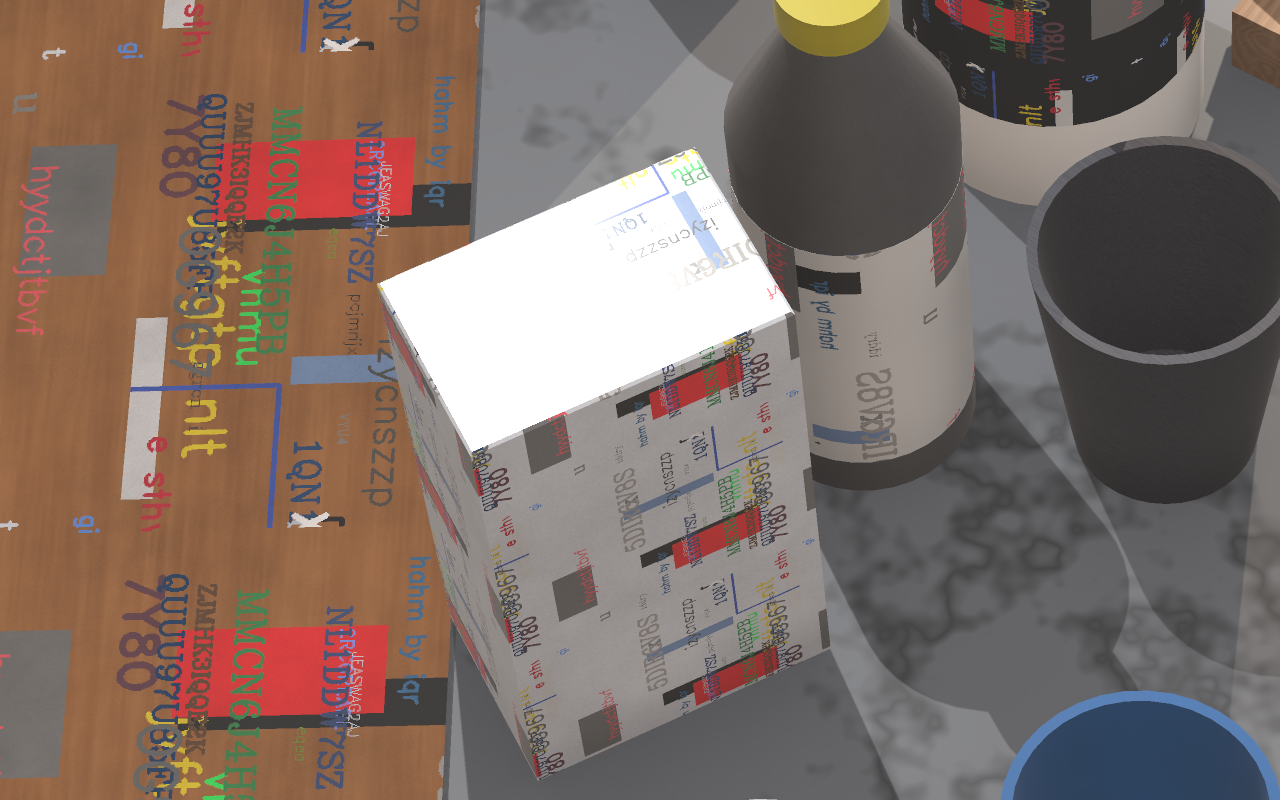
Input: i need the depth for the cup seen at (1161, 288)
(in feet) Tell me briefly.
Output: The camera is 4.9 feet from the cup seen at (1161, 288).
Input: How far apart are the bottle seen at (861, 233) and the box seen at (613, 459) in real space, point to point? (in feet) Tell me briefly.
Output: Around 0.3 feet.
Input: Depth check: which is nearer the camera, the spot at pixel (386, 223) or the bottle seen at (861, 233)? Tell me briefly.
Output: The bottle seen at (861, 233), it seems.
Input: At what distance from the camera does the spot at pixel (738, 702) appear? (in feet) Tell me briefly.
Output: It's roughly 4.8 feet from the lens.
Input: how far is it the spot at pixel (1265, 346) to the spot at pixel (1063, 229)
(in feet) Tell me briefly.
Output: It's about 0.2 feet.
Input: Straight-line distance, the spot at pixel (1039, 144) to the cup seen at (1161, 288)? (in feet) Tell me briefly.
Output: I get 0.2 feet.
